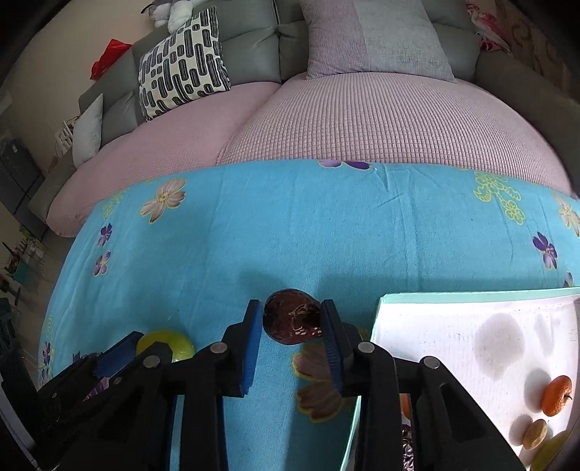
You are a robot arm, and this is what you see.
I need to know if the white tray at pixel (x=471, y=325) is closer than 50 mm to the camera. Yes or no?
No
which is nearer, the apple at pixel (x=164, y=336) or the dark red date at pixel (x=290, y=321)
The dark red date.
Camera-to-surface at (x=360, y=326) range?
144 mm from the camera.
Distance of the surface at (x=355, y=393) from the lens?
That's 66 mm.
